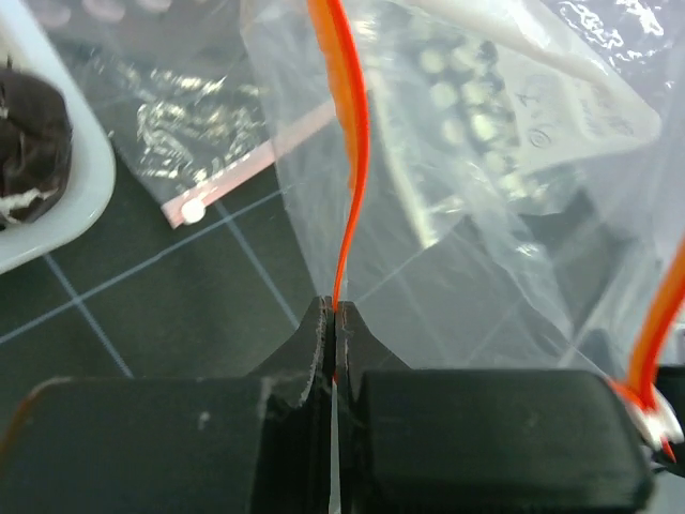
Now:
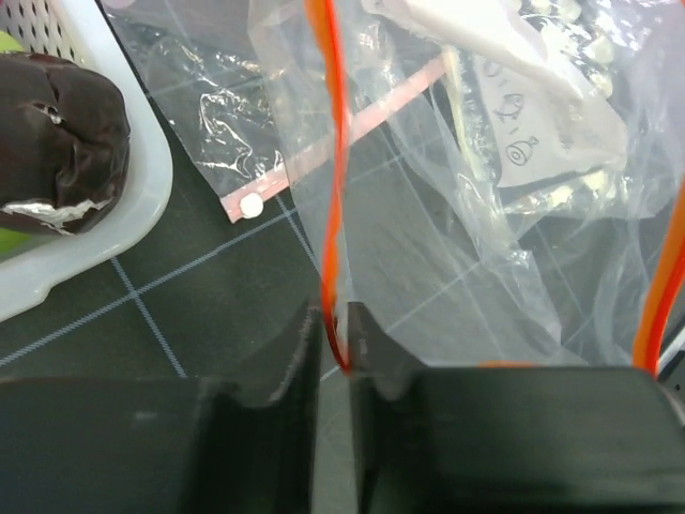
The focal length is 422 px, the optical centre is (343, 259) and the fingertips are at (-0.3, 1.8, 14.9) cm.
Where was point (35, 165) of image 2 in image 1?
out of view
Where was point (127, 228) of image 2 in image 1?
[72, 219]
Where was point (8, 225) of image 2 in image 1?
out of view
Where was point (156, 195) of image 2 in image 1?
[99, 190]
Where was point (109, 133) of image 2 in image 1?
[53, 129]
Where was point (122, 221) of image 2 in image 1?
[66, 213]
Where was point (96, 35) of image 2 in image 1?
[35, 48]
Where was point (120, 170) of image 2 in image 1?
[64, 164]
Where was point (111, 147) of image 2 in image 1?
[56, 141]
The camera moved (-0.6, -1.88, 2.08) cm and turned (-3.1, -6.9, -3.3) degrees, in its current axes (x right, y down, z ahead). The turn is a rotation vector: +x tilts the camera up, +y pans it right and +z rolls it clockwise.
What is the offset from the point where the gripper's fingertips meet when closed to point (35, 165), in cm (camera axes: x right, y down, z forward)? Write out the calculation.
In image 1: out of view, so can't triangulate
Depth by eye ≈ 11.9 cm
Right of the camera = (x − centre x) × depth / focal length = (35 − 343) × 11.9 / 422 = -8.7 cm
Down from the camera = (y − centre y) × depth / focal length = (165 − 259) × 11.9 / 422 = -2.7 cm
From the fingertips = (right, down, depth) − fingertips = (-8.7, -2.7, 11.9) − (-0.3, 1.8, 14.9) = (-8.4, -4.5, -3.0) cm
Would closing now pinch that exact spot? no
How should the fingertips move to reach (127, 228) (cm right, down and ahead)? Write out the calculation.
In image 1: (72, 219)
Lens distortion: small
With the camera's turn undone = (72, 219) rotated by (3.1, 6.9, 3.3) degrees = (140, 186)
Shift in y = 186 − 228 = -42 px
Pixels from centre = 186 − 259 = -73 px
Depth = (focal length × move down − pixels from centre × move ahead) / shift = (422 × (-1.88) − (-73) × 2.08) / (-42) = (-793.36 − (-151.84)) / (-42) = -641.52 / (-42) = 15.3 cm
Right of the camera = (x − centre x) × depth / focal length = (127 − 343) × 15.3 / 422 = -7.8 cm
Down from the camera = (y − centre y) × depth / focal length = (228 − 259) × 15.3 / 422 = -1.1 cm
From the fingertips = (right, down, depth) − fingertips = (-7.8, -1.1, 15.3) − (-0.3, 1.8, 14.9) = (-7.5, -2.9, 0.4) cm
Would closing now pinch that exact spot? no
